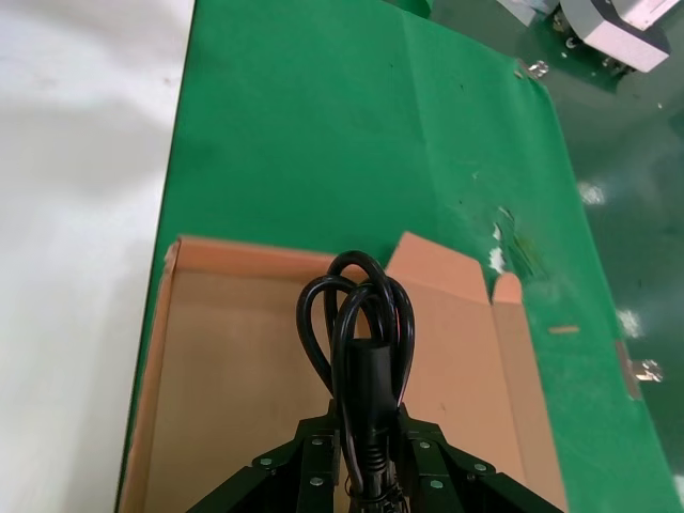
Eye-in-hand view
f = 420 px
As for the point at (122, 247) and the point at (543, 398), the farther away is the point at (543, 398).
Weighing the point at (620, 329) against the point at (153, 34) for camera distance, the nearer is the point at (153, 34).
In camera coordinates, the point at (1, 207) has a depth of 0.311 metres.
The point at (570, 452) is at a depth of 0.449 metres.
